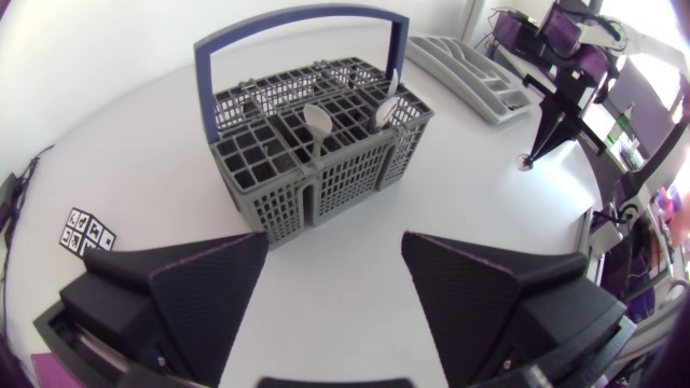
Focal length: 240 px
need distance the spot at (173,344) to the spot at (128,236)
Measure in inches.
12.4
Measure the spot at (293,104) to the spot at (495,147), straight line. Measure in inches.
16.0
Could you check which is nearer to the camera, the spot at (435,198) or the spot at (449,269)?
spot at (449,269)
How far from the camera would you say the spot at (293,104) is, in inches?
8.9
Who's closer to the camera, the spot at (128,236) or the spot at (495,147)?
spot at (128,236)
Let me know the depth of the spot at (153,41). Measure in inches.
15.9
Give me the range from the camera to the spot at (173,344). Measure in inches.
1.6
